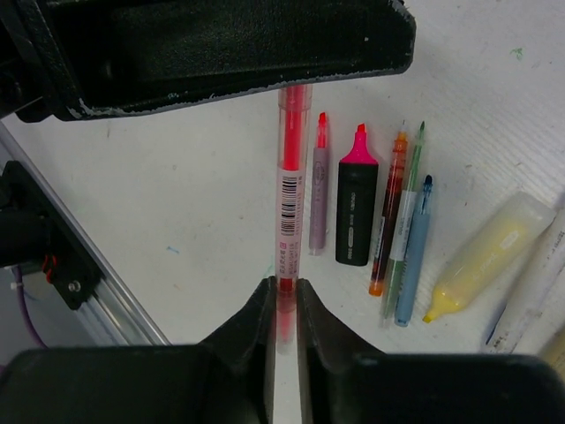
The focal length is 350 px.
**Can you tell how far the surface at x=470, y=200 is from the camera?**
roughly 8.7 in

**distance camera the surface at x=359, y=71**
roughly 3.0 in

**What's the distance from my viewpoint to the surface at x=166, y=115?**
roughly 12.7 in

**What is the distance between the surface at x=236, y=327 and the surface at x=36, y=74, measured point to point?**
roughly 2.9 in

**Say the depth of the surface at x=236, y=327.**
roughly 3.5 in

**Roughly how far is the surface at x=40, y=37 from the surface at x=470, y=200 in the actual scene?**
roughly 8.9 in

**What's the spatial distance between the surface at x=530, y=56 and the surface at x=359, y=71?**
roughly 7.2 in

